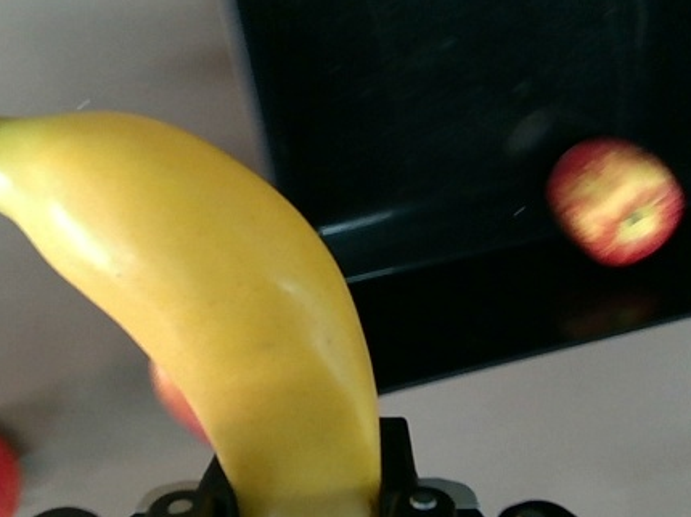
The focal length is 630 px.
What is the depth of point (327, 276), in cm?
11.5
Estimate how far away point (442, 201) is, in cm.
40.7
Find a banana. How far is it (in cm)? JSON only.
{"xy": [169, 235], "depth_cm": 10.1}
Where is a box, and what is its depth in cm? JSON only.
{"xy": [441, 34], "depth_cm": 35.5}
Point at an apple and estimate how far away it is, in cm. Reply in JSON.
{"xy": [616, 199], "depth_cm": 35.9}
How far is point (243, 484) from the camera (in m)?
0.120
